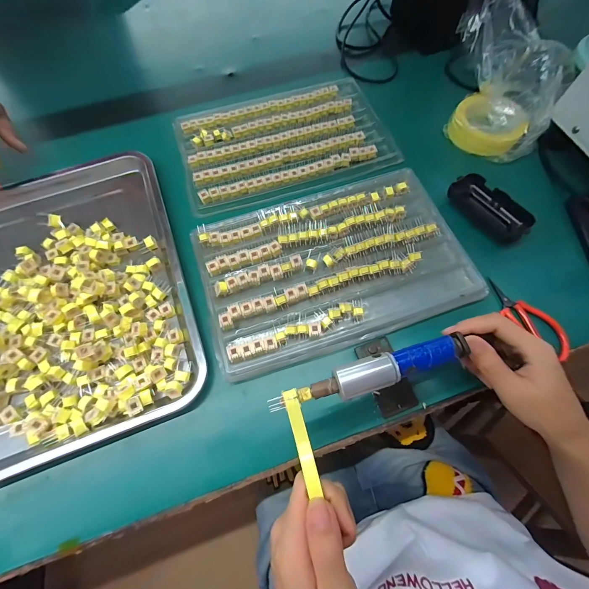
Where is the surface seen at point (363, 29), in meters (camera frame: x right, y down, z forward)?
(0.134, -0.517, 0.581)

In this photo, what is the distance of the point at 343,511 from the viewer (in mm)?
196

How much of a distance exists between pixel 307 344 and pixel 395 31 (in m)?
0.651

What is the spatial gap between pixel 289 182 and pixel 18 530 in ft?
1.612

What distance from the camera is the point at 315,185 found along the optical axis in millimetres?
446

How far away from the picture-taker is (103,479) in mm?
307

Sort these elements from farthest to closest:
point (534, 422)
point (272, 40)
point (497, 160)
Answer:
point (272, 40) → point (497, 160) → point (534, 422)

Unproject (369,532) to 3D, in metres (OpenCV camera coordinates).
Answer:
(0.091, 0.290, 0.362)

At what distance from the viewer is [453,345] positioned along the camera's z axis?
0.742ft

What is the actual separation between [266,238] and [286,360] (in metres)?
0.158

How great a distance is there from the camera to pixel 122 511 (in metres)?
0.303

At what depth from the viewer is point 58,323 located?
1.153ft

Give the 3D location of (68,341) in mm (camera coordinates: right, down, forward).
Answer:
(-252, 53, 332)

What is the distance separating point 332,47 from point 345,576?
760 millimetres

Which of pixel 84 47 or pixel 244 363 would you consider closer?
pixel 244 363

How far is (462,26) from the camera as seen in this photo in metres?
0.507

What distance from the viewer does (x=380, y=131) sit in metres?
0.477

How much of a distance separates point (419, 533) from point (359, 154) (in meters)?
0.496

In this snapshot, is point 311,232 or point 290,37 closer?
point 311,232

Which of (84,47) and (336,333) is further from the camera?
(84,47)

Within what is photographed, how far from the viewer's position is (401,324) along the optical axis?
1.158ft

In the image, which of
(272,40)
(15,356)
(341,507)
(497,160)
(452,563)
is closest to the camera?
(341,507)

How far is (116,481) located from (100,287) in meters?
0.212
